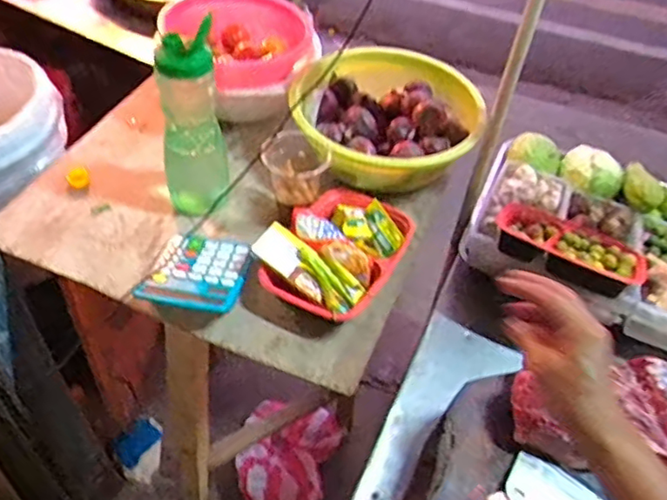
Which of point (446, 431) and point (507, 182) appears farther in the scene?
point (507, 182)

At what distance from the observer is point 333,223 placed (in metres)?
0.82

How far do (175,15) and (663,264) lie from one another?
85.2 cm

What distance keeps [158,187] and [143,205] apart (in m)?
0.03

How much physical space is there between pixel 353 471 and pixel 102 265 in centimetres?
92.6

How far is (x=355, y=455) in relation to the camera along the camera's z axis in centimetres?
151.8

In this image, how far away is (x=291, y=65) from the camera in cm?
102.8

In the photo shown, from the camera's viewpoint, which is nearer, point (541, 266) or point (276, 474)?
point (541, 266)

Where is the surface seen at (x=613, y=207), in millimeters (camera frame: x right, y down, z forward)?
(491, -74, 1077)

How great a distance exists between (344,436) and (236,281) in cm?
86.5

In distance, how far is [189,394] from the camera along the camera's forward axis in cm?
100.3

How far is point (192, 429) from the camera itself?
106.7cm

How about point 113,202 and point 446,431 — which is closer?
point 446,431

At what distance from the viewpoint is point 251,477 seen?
135.5 cm

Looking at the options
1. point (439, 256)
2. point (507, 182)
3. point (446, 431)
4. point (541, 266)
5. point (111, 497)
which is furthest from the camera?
point (439, 256)

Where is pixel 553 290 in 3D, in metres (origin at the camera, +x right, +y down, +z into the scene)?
(0.187, 0.034, 0.522)

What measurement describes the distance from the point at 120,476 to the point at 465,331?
91.7 centimetres

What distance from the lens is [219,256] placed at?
811 mm

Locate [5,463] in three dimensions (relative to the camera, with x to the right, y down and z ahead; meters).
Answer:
(-0.596, 0.389, 1.116)

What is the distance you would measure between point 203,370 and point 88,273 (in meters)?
0.29

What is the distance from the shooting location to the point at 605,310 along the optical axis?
889 mm

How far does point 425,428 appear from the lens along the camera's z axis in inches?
33.38

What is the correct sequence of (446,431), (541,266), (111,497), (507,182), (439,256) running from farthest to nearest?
(439,256)
(111,497)
(507,182)
(541,266)
(446,431)
